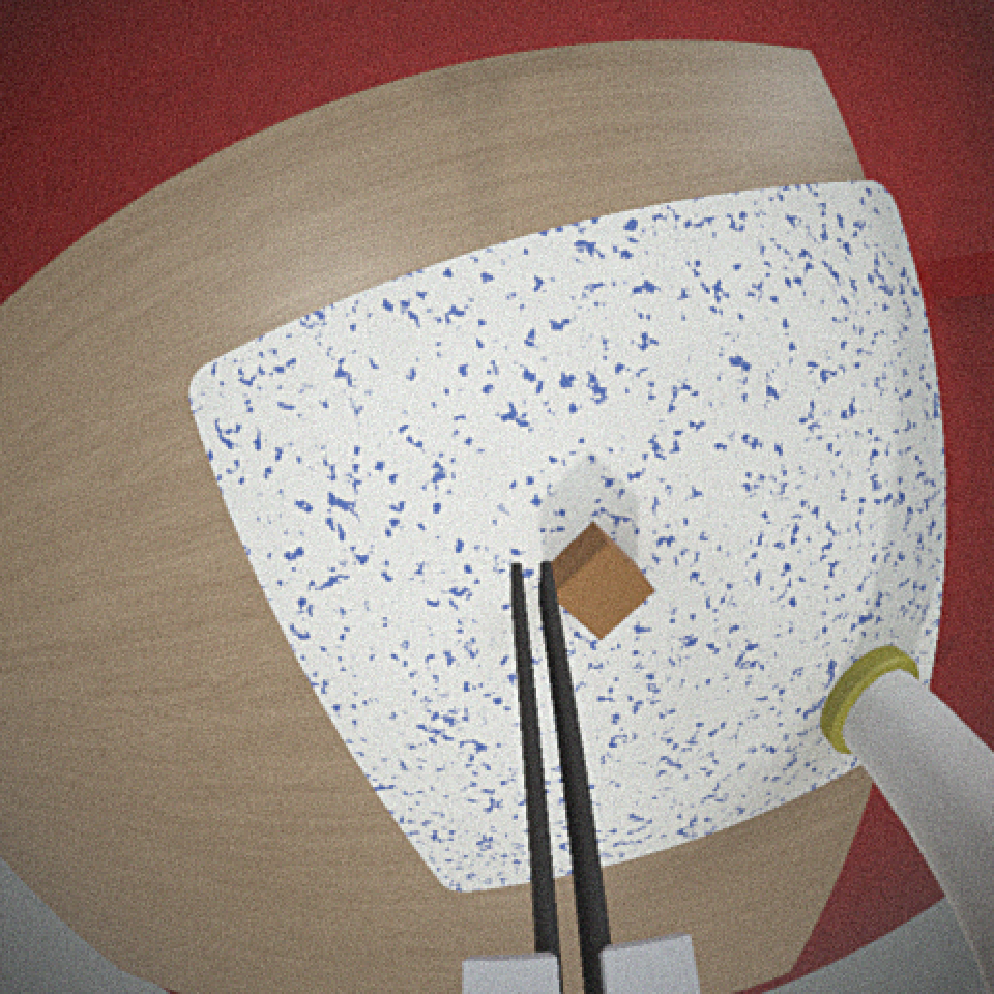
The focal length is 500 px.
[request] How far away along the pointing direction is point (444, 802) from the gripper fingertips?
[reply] 1.6 in
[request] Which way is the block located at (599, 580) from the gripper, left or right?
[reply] right
